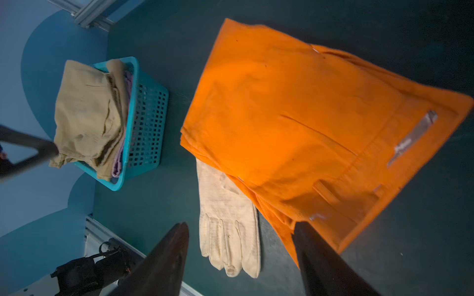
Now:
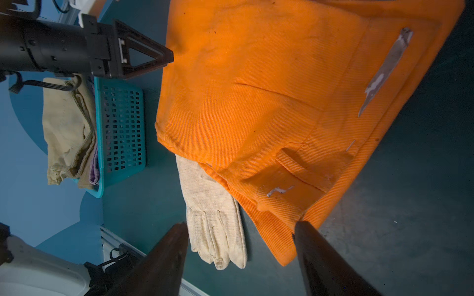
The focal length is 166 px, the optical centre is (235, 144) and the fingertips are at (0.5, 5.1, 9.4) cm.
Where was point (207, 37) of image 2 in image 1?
[256, 67]
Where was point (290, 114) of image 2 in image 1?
[329, 152]
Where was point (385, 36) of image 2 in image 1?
[415, 111]
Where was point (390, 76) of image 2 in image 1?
[417, 142]
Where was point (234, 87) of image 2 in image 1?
[278, 117]
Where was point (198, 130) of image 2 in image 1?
[236, 147]
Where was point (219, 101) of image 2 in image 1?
[261, 126]
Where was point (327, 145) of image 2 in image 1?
[358, 184]
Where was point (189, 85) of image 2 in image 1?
[229, 104]
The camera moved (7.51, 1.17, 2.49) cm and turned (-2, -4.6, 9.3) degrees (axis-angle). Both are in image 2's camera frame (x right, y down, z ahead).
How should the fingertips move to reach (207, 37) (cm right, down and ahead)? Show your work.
In image 1: (256, 67)
Lens distortion: small
Corrected for the turn = (256, 67) rotated by (2, 4.6, -9.3) degrees = (256, 55)
Disparity in x = 256 - 207 = 49 px
Pixels from centre = 256 - 235 = 21 px
Depth = (focal length · move right - pixels from centre · move ahead) / disparity = (166 · 7.51 - 21 · 2.49) / 49 = (1246.66 - 52.29) / 49 = 1194.37 / 49 = 24.4 cm
Right of the camera ≈ -4.2 cm
Down from the camera ≈ -14.7 cm
Offset = (right, down, depth) - fingertips = (-4.2, -14.7, 24.4) - (0.5, 5.1, 9.4) = (-4.7, -19.8, 15.0) cm
Between the fingers? no
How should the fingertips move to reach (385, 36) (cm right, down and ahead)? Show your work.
In image 1: (415, 111)
Lens distortion: small
Corrected for the turn = (415, 111) rotated by (2, 4.6, -9.3) degrees = (440, 68)
Disparity in x = 440 - 385 = 55 px
Pixels from centre = 440 - 235 = 205 px
Depth = (focal length · move right - pixels from centre · move ahead) / disparity = (166 · 7.51 - 205 · 2.49) / 55 = (1246.66 - 510.45) / 55 = 736.21 / 55 = 13.4 cm
Right of the camera ≈ 12.1 cm
Down from the camera ≈ -8.1 cm
Offset = (right, down, depth) - fingertips = (12.1, -8.1, 13.4) - (0.5, 5.1, 9.4) = (11.6, -13.2, 4.0) cm
Between the fingers? no
